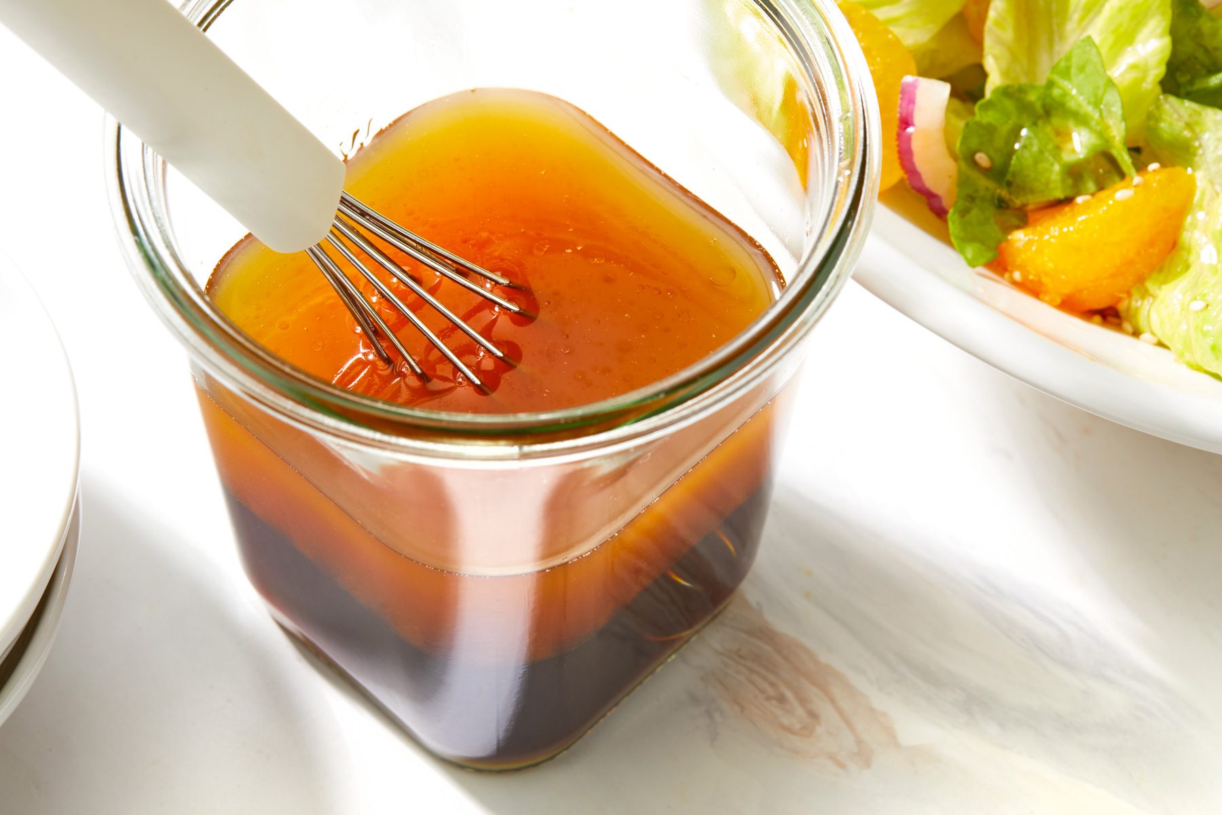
> Give the depth of the spot at pixel x=516, y=153 relative to the camera.
Roughly 28.5 centimeters.
> How far is the mandarin orange segment near x=1100, y=241 from the sliced radish near x=927, y=140?
Roughly 3.4 centimeters.
> how far away is the sliced radish near x=927, y=140 from the camera in this shot
Roughly 33.8 centimeters.
> The spot at pixel x=60, y=20 or the spot at pixel x=1017, y=590, which one's closer?
The spot at pixel x=60, y=20.
> What distance separates the spot at pixel x=1017, y=590 from the spot at pixel x=516, y=153?
Roughly 11.4 centimeters.
> From this vantage point, how far off is the mandarin orange segment near x=1100, y=241?
Roughly 32.9 centimeters.
